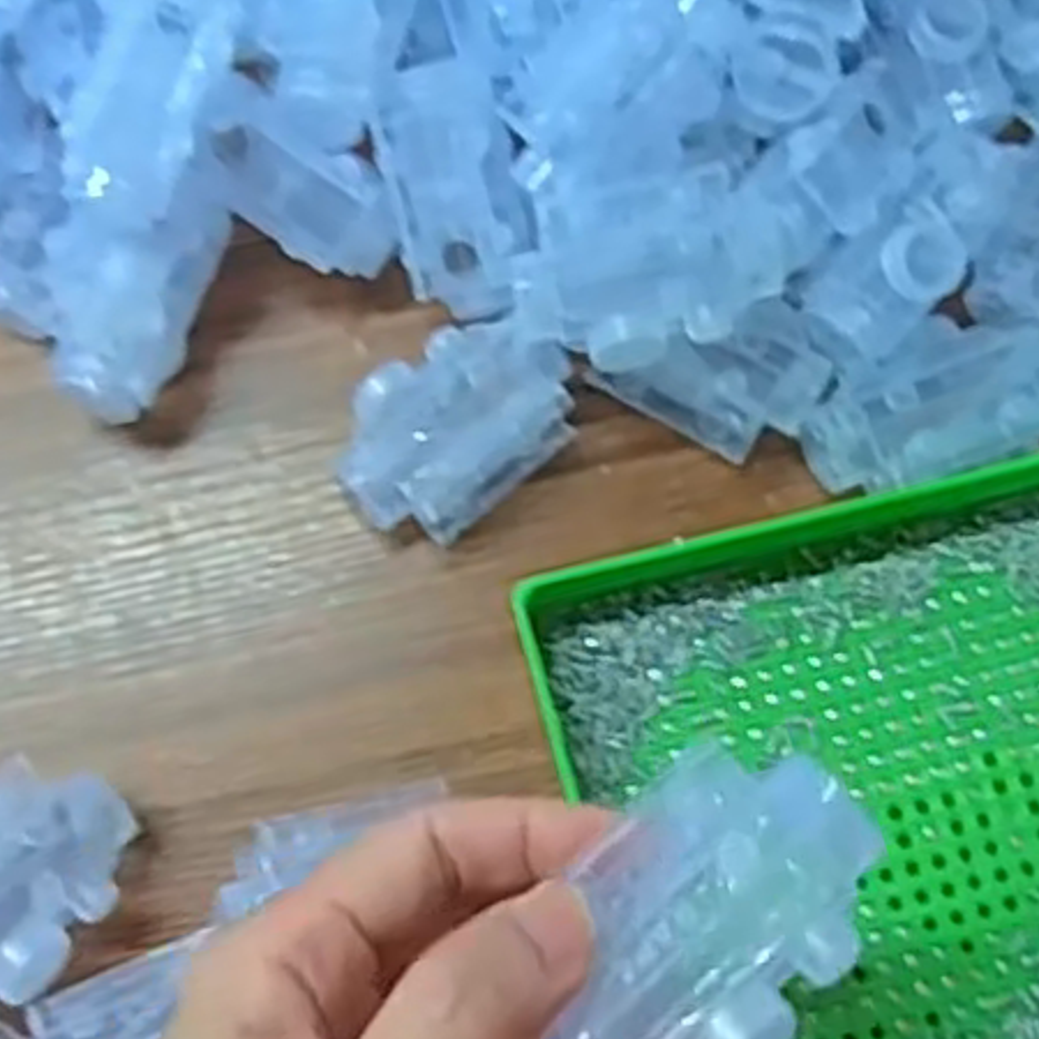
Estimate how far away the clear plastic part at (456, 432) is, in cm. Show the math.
Opposite edges: (351, 432), (571, 432)
True size ≈ 6.2 cm
Size in pixels = 571 − 351 = 220 px
Focal length ≈ 1460 px
Distance = focal length × true size ÷ size in pixels = 1460 × 6.2 ÷ 220 = 41.1 cm
